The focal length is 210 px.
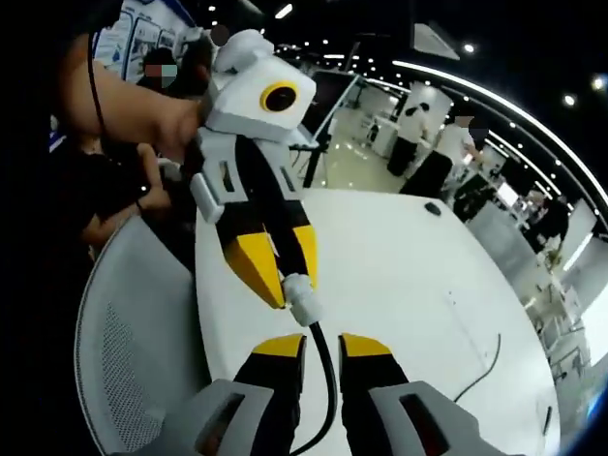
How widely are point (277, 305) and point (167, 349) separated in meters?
0.232

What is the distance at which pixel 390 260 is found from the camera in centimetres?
50.3

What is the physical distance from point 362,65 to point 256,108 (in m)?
6.737

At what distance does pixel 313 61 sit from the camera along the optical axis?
4400 millimetres

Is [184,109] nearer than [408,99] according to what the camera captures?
Yes

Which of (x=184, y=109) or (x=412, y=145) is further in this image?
(x=412, y=145)

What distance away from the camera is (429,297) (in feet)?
1.427

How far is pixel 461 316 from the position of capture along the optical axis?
0.408 meters

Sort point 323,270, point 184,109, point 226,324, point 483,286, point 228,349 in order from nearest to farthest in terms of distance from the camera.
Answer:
point 184,109 < point 228,349 < point 226,324 < point 323,270 < point 483,286

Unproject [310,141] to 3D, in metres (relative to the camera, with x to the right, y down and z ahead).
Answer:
(0.016, -0.247, 0.550)

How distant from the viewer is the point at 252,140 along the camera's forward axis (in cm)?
15.0

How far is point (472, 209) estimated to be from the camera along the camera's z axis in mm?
1829

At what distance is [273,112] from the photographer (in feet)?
0.431

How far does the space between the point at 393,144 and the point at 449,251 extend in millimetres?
3607

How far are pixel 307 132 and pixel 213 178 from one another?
0.532 m

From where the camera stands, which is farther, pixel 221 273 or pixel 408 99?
pixel 408 99

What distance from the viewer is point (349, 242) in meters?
0.516

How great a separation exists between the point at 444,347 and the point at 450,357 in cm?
3.4

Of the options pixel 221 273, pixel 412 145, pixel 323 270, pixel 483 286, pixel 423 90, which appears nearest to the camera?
pixel 221 273

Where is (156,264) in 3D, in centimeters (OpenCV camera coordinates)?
(-22.6, 5.3, 24.9)

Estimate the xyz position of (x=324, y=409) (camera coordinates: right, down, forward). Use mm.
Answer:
(27, 270, 216)

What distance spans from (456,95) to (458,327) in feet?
21.616

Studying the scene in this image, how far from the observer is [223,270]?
36.2 cm
